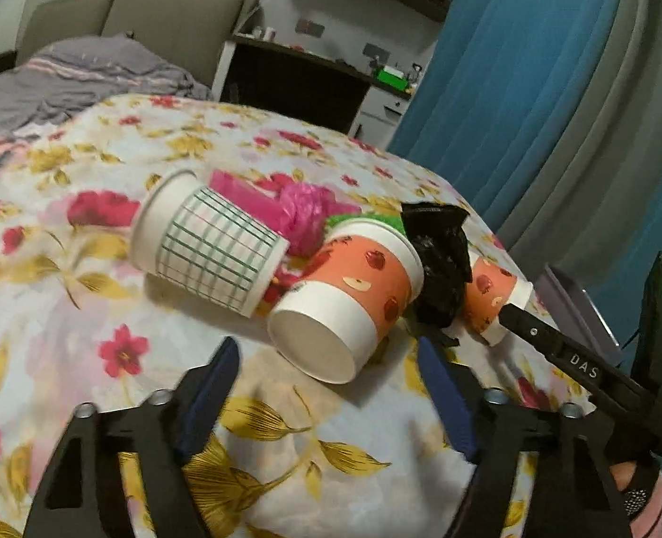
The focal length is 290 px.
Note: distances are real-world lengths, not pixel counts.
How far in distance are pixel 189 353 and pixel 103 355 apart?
0.165ft

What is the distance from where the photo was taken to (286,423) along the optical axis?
131 millimetres

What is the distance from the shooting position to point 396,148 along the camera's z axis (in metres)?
1.280

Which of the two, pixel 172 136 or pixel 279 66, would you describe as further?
pixel 279 66

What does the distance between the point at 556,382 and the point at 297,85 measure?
5.204 ft

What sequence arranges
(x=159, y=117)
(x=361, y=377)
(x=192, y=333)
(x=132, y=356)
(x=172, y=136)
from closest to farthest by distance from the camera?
1. (x=132, y=356)
2. (x=192, y=333)
3. (x=361, y=377)
4. (x=172, y=136)
5. (x=159, y=117)

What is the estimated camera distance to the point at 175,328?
0.471 feet

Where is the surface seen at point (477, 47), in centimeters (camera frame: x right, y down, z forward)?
(57.4, -86.4, 76.5)

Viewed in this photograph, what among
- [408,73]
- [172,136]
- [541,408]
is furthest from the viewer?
[408,73]

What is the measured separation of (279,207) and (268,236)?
0.184 feet

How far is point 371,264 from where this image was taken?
5.99 inches

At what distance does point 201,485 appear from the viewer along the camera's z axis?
0.297 ft

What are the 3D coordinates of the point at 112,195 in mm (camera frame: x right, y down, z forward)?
(-192, -64, 194)

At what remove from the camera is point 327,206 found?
0.221 metres

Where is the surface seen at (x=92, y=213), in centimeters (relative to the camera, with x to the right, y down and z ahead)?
(-19.2, -4.4, 16.9)

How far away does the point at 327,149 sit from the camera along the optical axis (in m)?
0.474

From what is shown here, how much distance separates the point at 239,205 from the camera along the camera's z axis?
0.189m

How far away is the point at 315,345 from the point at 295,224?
99 mm

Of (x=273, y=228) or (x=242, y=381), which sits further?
(x=273, y=228)

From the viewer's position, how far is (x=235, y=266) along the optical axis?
0.137 metres

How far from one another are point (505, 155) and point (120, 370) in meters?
0.879

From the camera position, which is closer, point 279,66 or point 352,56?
point 279,66

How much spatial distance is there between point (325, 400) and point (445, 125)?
110.6 centimetres
